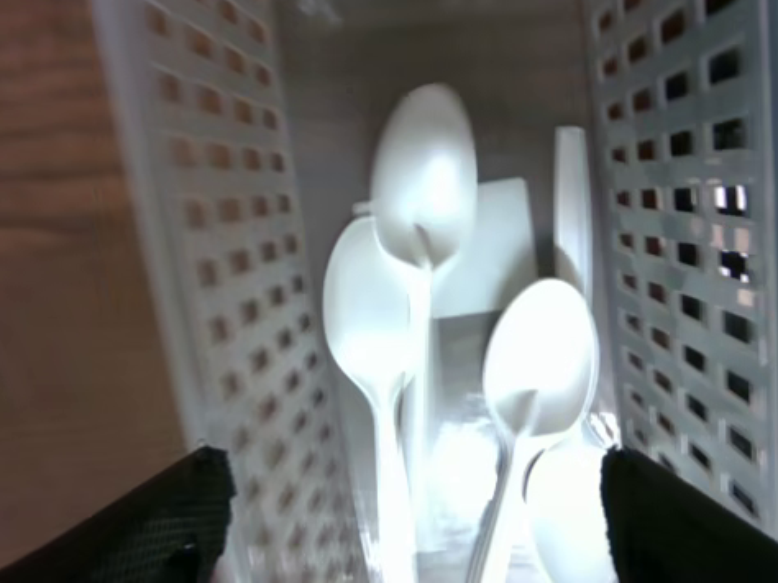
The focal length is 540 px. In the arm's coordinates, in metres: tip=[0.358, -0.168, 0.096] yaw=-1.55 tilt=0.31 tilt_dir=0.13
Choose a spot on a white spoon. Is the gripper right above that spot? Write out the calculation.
White spoon: at (424, 179)
Going straight down, the gripper lands at: (418, 338)
Offset right in the picture ≈ 0.001 m
Offset up in the picture ≈ 0.057 m
Picture right, in the arm's axes = (cos(yaw), sin(yaw)) = (cos(-1.55), sin(-1.55)) = (0.021, -1.000)
Picture up, in the arm's axes = (-sin(yaw), cos(yaw)) = (1.000, 0.021)
Move = offset right × picture right + offset up × picture up = 0.001 × (0.021, -1.000) + 0.057 × (1.000, 0.021) = (0.057, 0.000) m
Goal = tip + move = (0.358, -0.168) + (0.057, 0.000) = (0.415, -0.168) m
Length of the move = √(0.057² + 0.000²) = 0.057 m
Lined up (within 0.02 m)? 0.057 ≥ 0.02, so no
